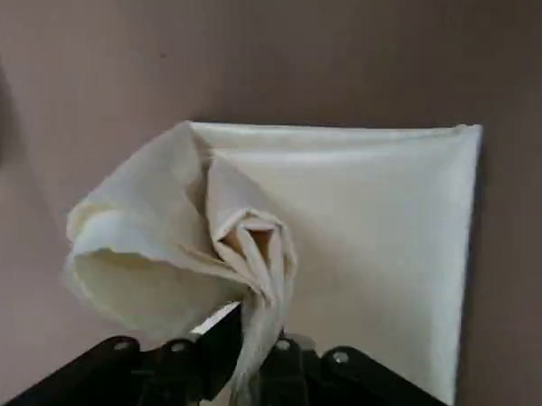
[request] please estimate depth for the spot at 253,103
A) 48.9cm B) 22.3cm
[reply] B)
[request] Estimate the distance between the camera and the spot at 272,209.
A) 10.5cm B) 45.9cm C) 22.0cm
[reply] C)
[request] Compare the spot at 318,156 with the spot at 30,31: which one is closer to the camera?
A) the spot at 318,156 B) the spot at 30,31
[reply] A)
[request] Give me the range from the camera to the spot at 148,319.
A) 28.8cm B) 18.9cm C) 43.9cm D) 12.4cm
[reply] D)
[request] What is the distance between the spot at 273,138 and the spot at 253,103, measured point to point?
A) 3.0cm B) 1.4cm
[reply] A)
